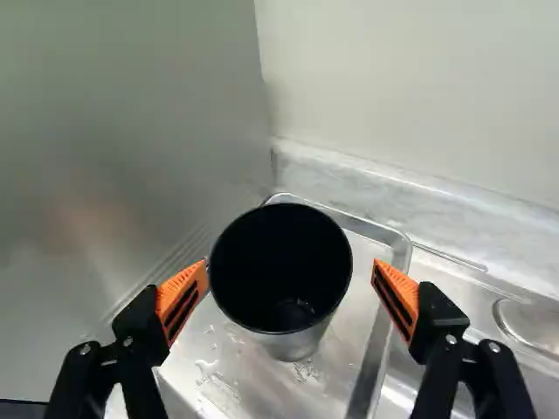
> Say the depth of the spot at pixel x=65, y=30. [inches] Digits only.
4.0
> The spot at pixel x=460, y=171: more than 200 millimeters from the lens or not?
yes
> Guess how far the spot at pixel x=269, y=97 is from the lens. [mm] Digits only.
333
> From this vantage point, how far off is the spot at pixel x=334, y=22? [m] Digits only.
0.231
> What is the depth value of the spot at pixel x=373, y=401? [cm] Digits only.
18.9
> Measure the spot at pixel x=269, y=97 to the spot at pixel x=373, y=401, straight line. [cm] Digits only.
40.4
